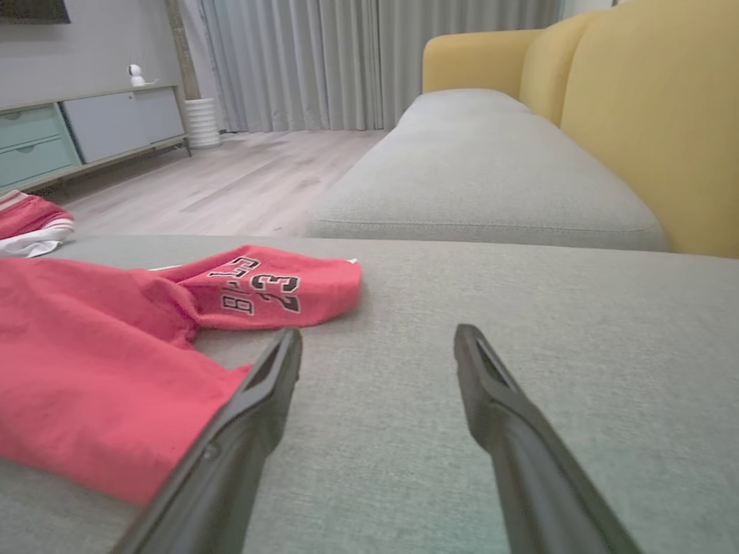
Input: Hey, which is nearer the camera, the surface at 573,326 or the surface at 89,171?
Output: the surface at 573,326
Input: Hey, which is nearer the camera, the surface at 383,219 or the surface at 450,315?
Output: the surface at 450,315
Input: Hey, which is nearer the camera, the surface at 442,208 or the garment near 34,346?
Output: the garment near 34,346
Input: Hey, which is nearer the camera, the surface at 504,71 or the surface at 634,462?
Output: the surface at 634,462
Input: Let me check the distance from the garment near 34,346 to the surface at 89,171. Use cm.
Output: 294.7cm
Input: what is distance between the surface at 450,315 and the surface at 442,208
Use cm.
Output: 34.5cm
